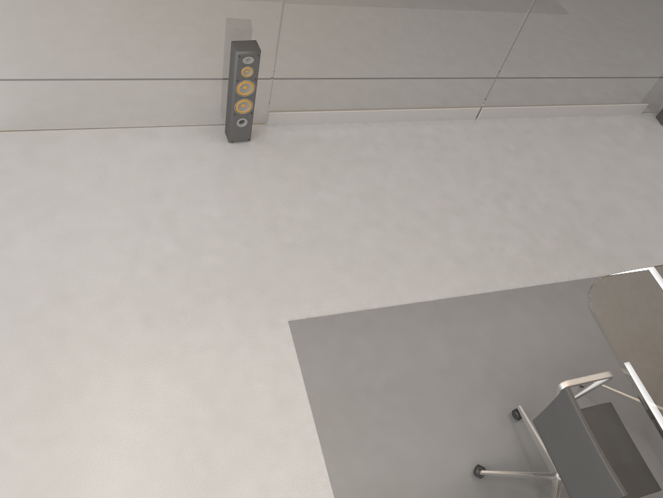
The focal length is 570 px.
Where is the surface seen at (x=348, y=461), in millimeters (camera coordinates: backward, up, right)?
(-2721, -1005, 81)

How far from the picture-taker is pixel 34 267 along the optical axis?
3015 millimetres

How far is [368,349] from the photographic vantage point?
311cm

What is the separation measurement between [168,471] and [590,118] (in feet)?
14.2

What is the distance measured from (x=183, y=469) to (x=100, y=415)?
1.51 ft

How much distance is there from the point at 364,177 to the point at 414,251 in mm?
670

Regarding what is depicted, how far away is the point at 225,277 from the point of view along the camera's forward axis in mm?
3213

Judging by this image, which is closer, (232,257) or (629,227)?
(232,257)

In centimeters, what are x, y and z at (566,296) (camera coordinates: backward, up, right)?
(-363, -30, 149)

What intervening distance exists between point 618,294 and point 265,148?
2.34 m

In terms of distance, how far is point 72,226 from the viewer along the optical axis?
322 cm

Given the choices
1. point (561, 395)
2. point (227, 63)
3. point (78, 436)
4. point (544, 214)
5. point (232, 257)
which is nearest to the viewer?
point (561, 395)

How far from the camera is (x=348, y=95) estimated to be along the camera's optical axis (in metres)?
4.04

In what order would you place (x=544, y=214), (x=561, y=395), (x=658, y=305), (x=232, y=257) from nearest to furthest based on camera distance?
(x=561, y=395), (x=658, y=305), (x=232, y=257), (x=544, y=214)

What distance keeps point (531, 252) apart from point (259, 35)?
2.23 metres

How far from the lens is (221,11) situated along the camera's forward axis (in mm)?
3288

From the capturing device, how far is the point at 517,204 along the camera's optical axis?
4073mm

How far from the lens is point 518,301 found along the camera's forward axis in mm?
3530

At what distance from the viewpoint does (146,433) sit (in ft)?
8.59

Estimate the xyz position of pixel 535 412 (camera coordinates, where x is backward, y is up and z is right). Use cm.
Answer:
(-308, -88, 110)

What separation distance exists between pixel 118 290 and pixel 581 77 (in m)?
3.80

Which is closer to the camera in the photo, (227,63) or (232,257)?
(232,257)

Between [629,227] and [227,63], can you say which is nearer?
[227,63]
